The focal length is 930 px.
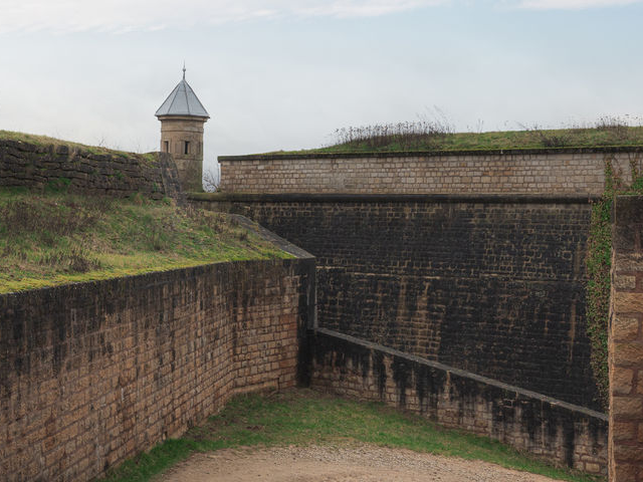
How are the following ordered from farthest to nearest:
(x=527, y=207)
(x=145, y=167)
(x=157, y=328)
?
(x=527, y=207) → (x=145, y=167) → (x=157, y=328)

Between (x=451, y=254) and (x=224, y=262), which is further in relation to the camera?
(x=451, y=254)

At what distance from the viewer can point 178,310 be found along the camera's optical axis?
41.5 feet

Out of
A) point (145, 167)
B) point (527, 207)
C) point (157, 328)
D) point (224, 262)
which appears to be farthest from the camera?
point (527, 207)

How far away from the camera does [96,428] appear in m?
9.92

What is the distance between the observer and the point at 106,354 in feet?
33.3

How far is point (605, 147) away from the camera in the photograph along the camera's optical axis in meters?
21.6

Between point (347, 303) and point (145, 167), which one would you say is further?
point (347, 303)

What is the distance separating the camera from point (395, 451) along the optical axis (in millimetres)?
13772

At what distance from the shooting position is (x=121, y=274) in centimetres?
1073

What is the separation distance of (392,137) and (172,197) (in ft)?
33.1

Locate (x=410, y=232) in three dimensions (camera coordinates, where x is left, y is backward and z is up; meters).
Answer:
(-2.16, -22.75, 0.21)

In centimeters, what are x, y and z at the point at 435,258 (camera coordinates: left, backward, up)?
(-269, -2213, -41)

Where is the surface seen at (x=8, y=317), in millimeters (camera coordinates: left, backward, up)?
(2717, -7988, -667)

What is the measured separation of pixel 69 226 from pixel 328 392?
6.14 meters

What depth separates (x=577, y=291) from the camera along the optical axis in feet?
66.9

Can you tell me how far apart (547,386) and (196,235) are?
8582mm

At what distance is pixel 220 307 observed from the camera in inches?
583

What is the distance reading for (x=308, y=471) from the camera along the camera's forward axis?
11509 mm

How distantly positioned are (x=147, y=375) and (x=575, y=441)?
27.1ft

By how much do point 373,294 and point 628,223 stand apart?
16.4 meters

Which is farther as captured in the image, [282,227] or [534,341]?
[282,227]

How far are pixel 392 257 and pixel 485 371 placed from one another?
361 cm
